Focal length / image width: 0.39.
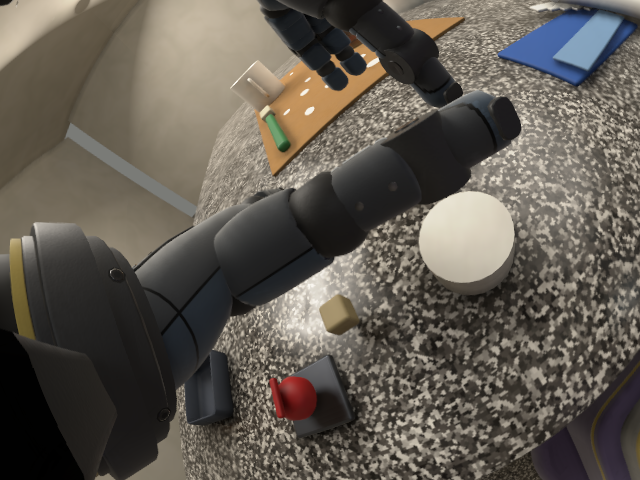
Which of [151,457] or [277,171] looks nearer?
[151,457]

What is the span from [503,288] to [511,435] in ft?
0.315

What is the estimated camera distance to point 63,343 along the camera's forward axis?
0.75 inches

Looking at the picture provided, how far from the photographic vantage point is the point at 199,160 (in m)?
2.375

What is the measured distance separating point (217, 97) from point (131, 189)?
4.888 feet

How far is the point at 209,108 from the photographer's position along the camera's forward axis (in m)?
2.062

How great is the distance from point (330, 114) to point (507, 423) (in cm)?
46.4

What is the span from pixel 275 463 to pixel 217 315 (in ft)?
0.726

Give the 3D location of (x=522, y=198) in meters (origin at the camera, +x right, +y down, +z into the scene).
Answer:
(0.153, -0.031, 0.141)

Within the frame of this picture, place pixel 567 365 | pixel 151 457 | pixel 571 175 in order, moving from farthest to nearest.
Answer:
pixel 571 175 → pixel 567 365 → pixel 151 457

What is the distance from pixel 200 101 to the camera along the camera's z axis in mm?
1983

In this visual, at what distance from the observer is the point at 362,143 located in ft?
1.004

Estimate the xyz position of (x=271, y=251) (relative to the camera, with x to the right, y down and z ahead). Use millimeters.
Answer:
(-12, 3, 59)

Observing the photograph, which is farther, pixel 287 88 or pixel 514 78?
pixel 287 88

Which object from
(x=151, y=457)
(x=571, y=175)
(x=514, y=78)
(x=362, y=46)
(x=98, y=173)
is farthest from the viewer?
(x=98, y=173)

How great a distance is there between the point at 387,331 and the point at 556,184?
177mm

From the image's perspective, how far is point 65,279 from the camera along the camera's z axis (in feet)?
0.079

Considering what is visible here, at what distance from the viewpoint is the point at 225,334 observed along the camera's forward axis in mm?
311

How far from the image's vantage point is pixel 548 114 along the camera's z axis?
0.457ft

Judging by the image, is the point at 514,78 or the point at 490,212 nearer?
the point at 490,212

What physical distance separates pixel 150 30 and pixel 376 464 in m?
2.937

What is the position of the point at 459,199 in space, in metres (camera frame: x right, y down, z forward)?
(0.095, -0.028, 0.149)

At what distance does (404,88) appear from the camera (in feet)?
1.004
